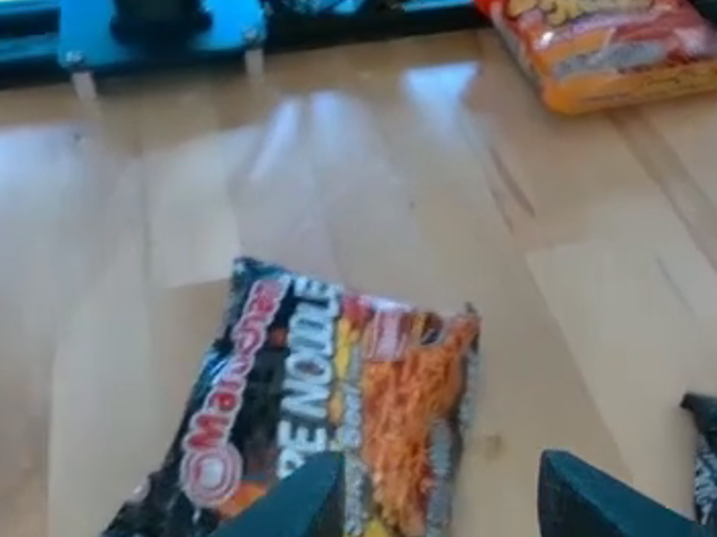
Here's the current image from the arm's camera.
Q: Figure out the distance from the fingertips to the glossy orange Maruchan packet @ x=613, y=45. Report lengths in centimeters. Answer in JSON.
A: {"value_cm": 37.0}
